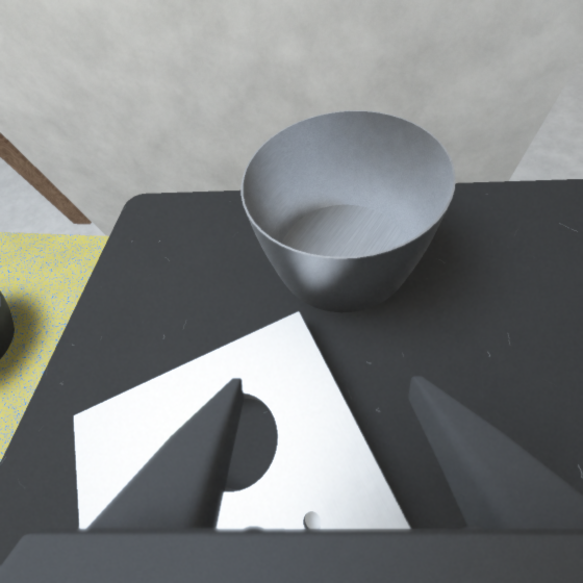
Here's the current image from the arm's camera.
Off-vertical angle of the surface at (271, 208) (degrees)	7
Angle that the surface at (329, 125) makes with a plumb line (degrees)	1
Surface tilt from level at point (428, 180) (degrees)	86
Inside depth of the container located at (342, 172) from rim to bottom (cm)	7.9
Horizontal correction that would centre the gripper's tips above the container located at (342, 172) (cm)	12.9
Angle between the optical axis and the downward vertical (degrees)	30
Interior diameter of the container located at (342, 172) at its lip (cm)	12.2
